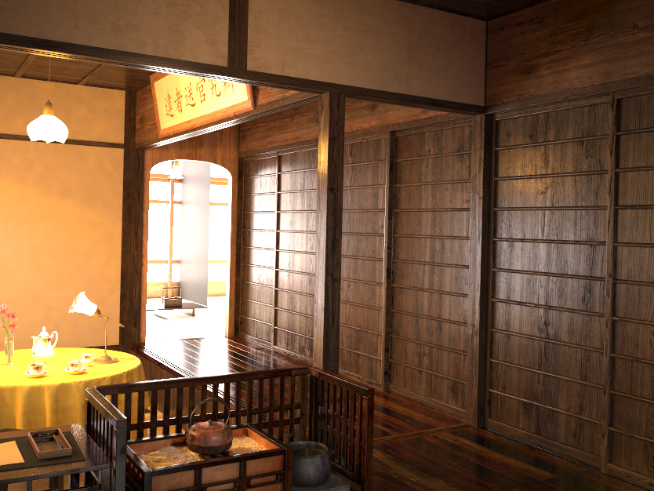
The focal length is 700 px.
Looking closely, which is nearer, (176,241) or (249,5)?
(249,5)

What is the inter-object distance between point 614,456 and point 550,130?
5.99 ft

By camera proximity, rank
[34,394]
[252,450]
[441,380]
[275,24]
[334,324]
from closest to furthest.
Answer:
1. [252,450]
2. [275,24]
3. [334,324]
4. [34,394]
5. [441,380]

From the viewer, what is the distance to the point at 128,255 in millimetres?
7153

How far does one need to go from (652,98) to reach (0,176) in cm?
560

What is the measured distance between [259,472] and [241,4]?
7.44 ft

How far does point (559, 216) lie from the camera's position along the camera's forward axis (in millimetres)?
3981

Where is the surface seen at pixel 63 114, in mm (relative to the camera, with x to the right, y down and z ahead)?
(-2574, -1275, 6784)

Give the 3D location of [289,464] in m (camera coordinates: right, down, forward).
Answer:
(-0.16, 0.94, 3.01)

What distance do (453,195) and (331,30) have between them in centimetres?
153

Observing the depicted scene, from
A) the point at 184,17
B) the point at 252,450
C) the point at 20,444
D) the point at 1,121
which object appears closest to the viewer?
the point at 20,444

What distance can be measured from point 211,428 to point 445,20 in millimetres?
2769

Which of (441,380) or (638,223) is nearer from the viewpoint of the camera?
(638,223)

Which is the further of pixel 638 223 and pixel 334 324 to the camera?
pixel 334 324

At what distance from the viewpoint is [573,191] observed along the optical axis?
3.89m

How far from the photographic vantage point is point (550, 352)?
4.03 metres

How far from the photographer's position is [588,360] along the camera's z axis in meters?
3.81

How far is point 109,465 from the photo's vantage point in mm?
2666

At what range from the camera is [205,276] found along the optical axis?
35.3ft

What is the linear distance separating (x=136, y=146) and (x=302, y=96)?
3.51 meters

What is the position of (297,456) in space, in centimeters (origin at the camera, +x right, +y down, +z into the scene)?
(-14, 98, 326)

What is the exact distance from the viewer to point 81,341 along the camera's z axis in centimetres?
696

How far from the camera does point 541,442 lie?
407 centimetres
